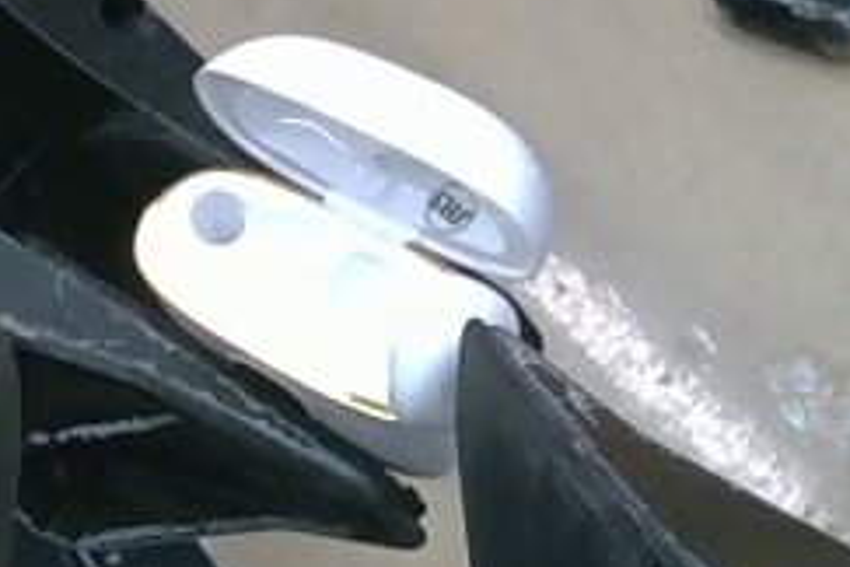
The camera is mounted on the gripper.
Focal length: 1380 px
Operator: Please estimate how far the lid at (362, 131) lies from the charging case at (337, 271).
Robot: It's about 19 millimetres.
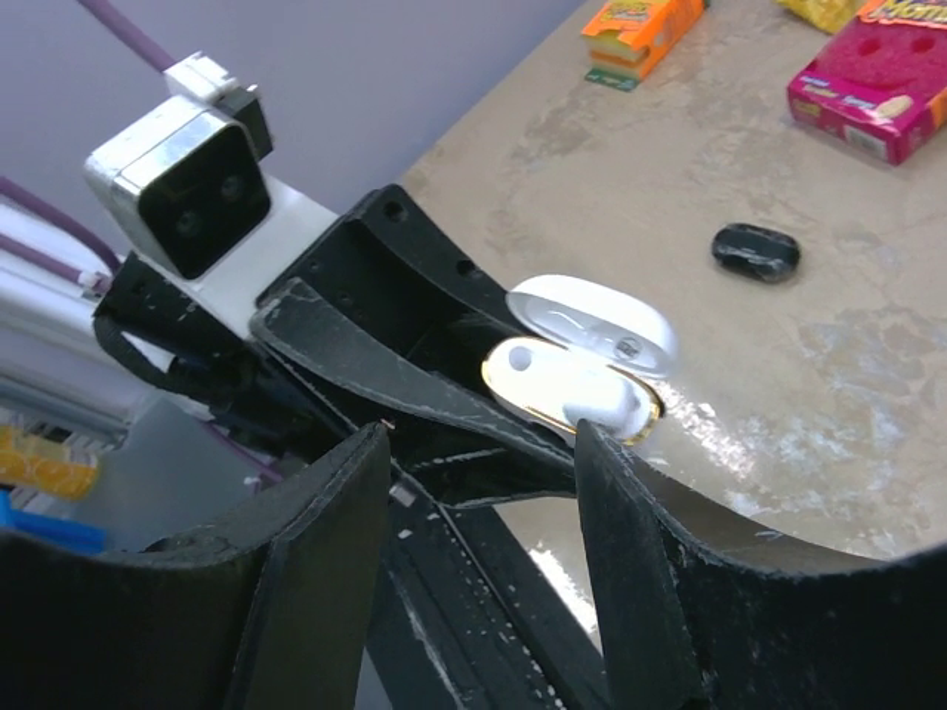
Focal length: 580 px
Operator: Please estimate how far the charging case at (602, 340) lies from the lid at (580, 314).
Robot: It's about 11 millimetres.
